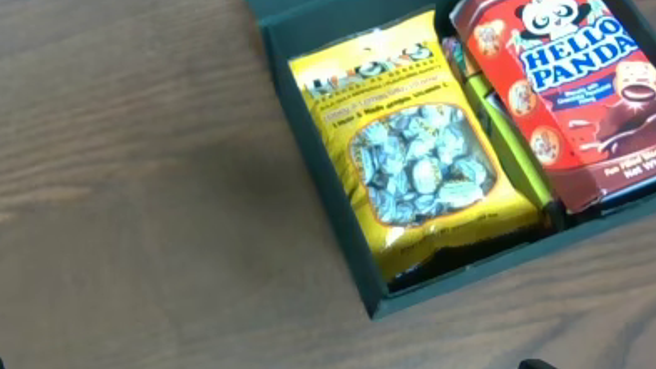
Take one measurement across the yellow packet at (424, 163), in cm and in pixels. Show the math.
Real size ≈ 15.6 cm
Edge pixels: (366, 34), (461, 246)
Size in the image = √((461 − 366)² + (246 − 34)²) = 232 px
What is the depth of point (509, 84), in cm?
30.9
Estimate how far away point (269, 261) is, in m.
0.366
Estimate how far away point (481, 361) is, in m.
0.326
